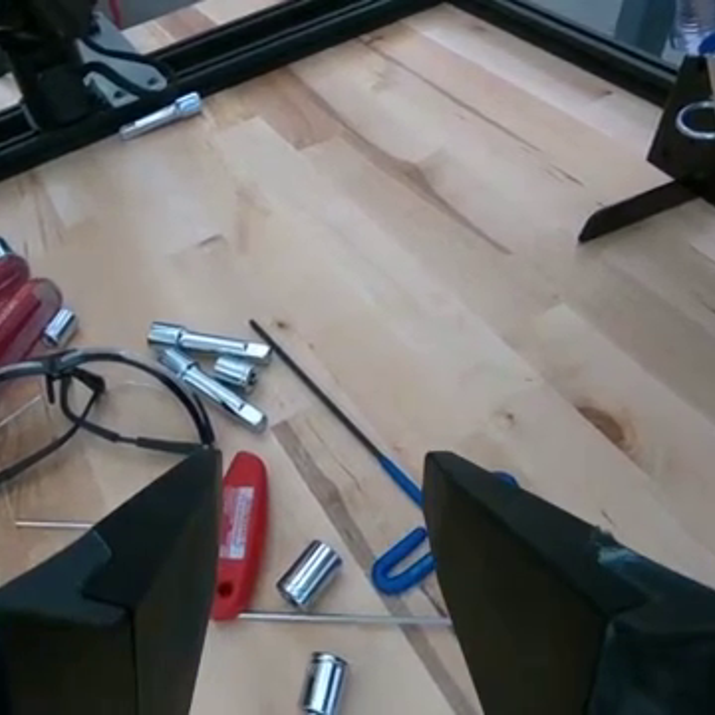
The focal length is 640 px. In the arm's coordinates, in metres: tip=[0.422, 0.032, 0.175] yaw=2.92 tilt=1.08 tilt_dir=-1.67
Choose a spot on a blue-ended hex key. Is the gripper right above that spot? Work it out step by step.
Blue-ended hex key: at (406, 563)
Spot straight below the gripper: (395, 710)
Gap right in the picture ≈ 0.012 m
Gap up in the picture ≈ 0.057 m
Picture right, in the arm's axes = (cos(yaw), sin(yaw)) = (cos(2.92), sin(2.92)) = (-0.976, 0.220)
Picture up, in the arm's axes = (-sin(yaw), cos(yaw)) = (-0.220, -0.976)
Move = gap right * picture right + gap up * picture up = 0.012 * (-0.976, 0.220) + 0.057 * (-0.220, -0.976) = (-0.024, -0.053) m
Target = tip + move = (0.422, 0.032) + (-0.024, -0.053) = (0.398, -0.021) m
Length of the move = sqrt((-0.024)^2 + (-0.053)^2) = 0.058 m
Lined up (within 0.02 m)? 0.058 >= 0.02, so no
